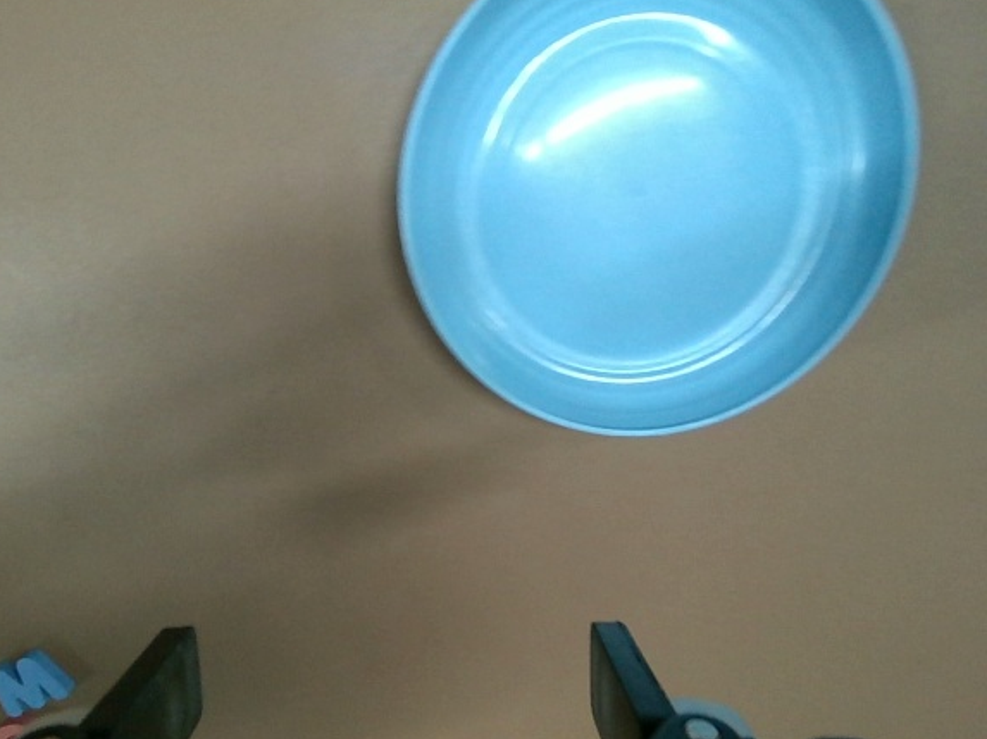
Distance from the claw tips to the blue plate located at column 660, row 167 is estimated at 214 mm.
